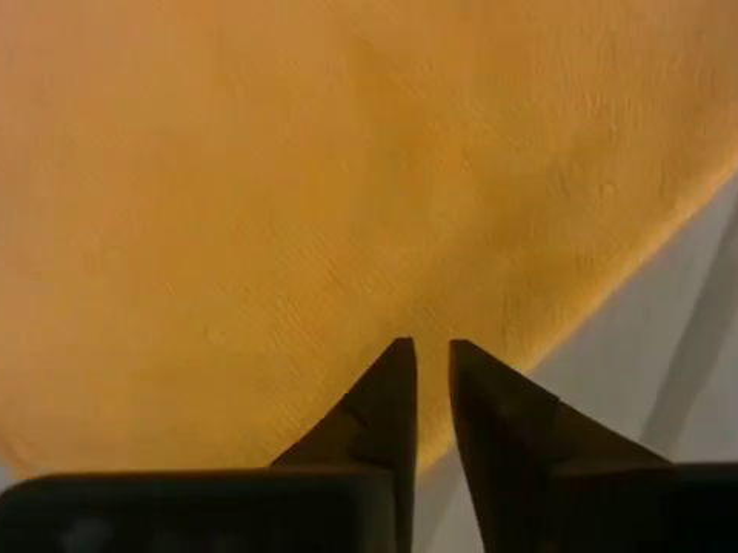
Is the distance from the camera to the point at x=605, y=152 greater than the distance to the point at x=455, y=346? Yes or no?
=> Yes.
Tell me the distance between the camera and the point at x=354, y=66. No need to be exact.
=> 14 centimeters, roughly.
In this picture, how far from the camera is the point at x=303, y=46? No need to be exact.
=> Somewhere near 15 centimeters.
Can you estimate how far the point at x=500, y=446 is from the point at x=303, y=46? No need to be exact.
=> Around 12 centimeters.
Can you tell how far the point at x=500, y=446 is from the camera? No need to be exact.
=> The camera is 7 centimeters from the point at x=500, y=446.
What's the range from the camera to the point at x=392, y=413? No need to be exact.
=> I'd estimate 7 centimeters.
